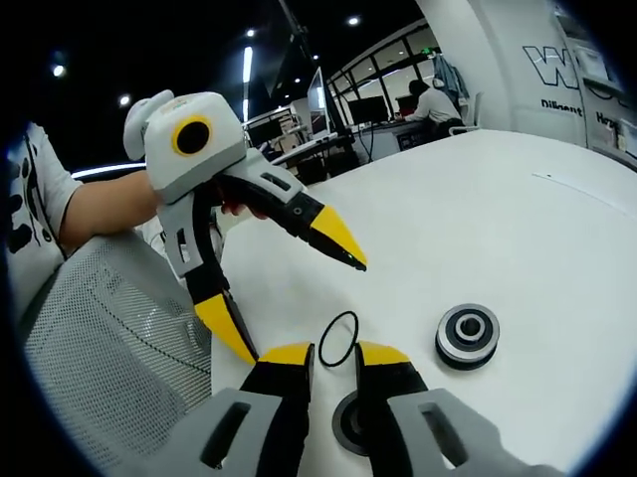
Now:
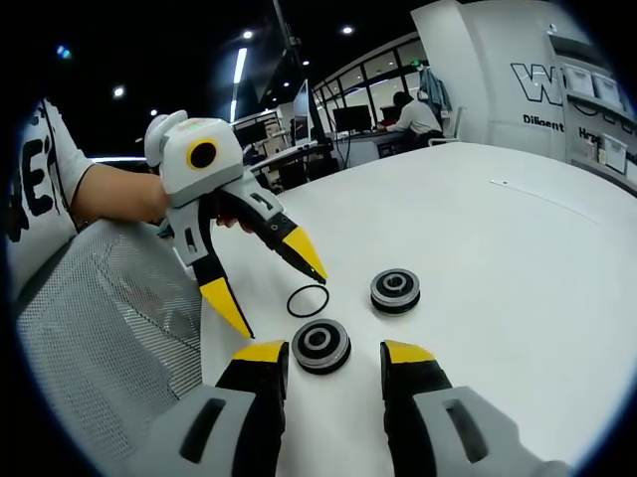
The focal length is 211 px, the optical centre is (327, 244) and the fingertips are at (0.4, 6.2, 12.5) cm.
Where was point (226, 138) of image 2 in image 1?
[221, 114]
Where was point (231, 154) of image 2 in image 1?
[229, 133]
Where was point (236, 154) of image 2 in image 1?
[235, 132]
